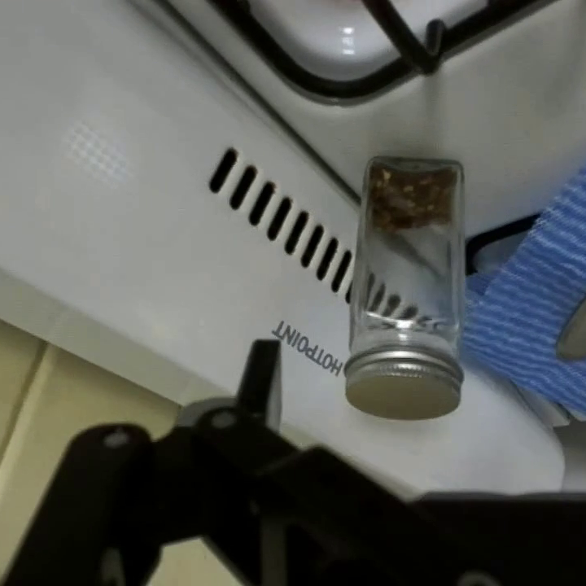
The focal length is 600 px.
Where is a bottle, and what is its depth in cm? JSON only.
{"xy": [403, 371], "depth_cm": 20.2}
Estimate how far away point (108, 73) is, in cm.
19.7
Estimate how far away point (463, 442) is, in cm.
33.3
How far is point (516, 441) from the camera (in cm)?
37.4
